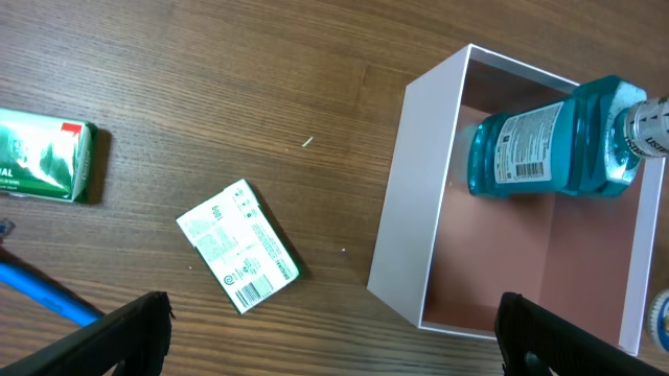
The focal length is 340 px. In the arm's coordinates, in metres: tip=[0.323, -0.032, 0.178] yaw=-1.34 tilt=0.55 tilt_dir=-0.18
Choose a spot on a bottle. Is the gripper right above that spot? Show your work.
Bottle: at (568, 147)
Spot straight below the gripper: (281, 242)
Error right in the picture ≈ 0.180 m
Error up in the picture ≈ 0.068 m
Picture right, in the arm's axes = (cos(yaw), sin(yaw)) = (cos(-1.34), sin(-1.34)) = (0.229, -0.973)
Picture up, in the arm's axes = (-sin(yaw), cos(yaw)) = (0.973, 0.229)
Move = error right × picture right + error up × picture up = 0.180 × (0.229, -0.973) + 0.068 × (0.973, 0.229) = (0.107, -0.160) m
New position = tip + move = (0.323, -0.032) + (0.107, -0.160) = (0.430, -0.192) m
Distance to move = √(0.107² + (-0.160)²) = 0.192 m
Lined up (within 0.02 m)? 0.192 ≥ 0.02, so no
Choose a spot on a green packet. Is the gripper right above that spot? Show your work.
Green packet: at (47, 142)
Spot straight below the gripper: (281, 242)
Error right in the picture ≈ -0.155 m
Error up in the picture ≈ 0.067 m
Picture right, in the arm's axes = (cos(yaw), sin(yaw)) = (cos(-1.34), sin(-1.34)) = (0.229, -0.973)
Picture up, in the arm's axes = (-sin(yaw), cos(yaw)) = (0.973, 0.229)
Move = error right × picture right + error up × picture up = -0.155 × (0.229, -0.973) + 0.067 × (0.973, 0.229) = (0.030, 0.166) m
New position = tip + move = (0.323, -0.032) + (0.030, 0.166) = (0.353, 0.134) m
Distance to move = √(0.030² + 0.166²) = 0.169 m
Lined up (within 0.02 m)? 0.169 ≥ 0.02, so no
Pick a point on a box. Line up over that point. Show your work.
Box: at (556, 249)
Spot straight below the gripper: (281, 242)
Error right in the picture ≈ 0.275 m
Error up in the picture ≈ -0.014 m
Picture right, in the arm's axes = (cos(yaw), sin(yaw)) = (cos(-1.34), sin(-1.34)) = (0.229, -0.973)
Picture up, in the arm's axes = (-sin(yaw), cos(yaw)) = (0.973, 0.229)
Move = error right × picture right + error up × picture up = 0.275 × (0.229, -0.973) + (-0.014) × (0.973, 0.229) = (0.049, -0.271) m
New position = tip + move = (0.323, -0.032) + (0.049, -0.271) = (0.372, -0.303) m
Distance to move = √(0.049² + (-0.271)²) = 0.275 m
Lined up before moving (within 0.02 m)? 0.275 ≥ 0.02, so no
